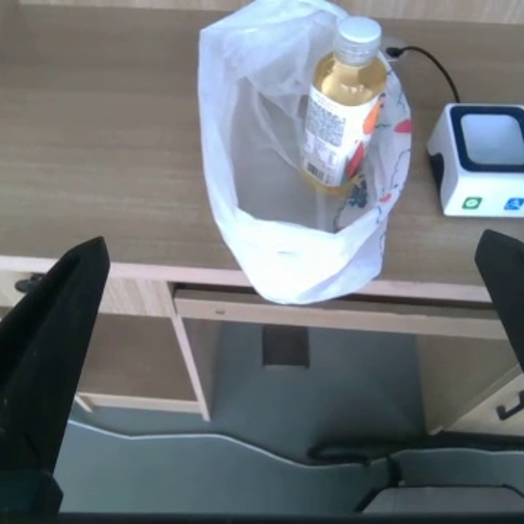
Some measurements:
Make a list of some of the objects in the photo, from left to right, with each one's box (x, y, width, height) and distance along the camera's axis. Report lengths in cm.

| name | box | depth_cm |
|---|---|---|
| white plastic bag | [198, 0, 214, 304] | 39.9 |
| bottle with white cap | [301, 16, 86, 179] | 43.4 |

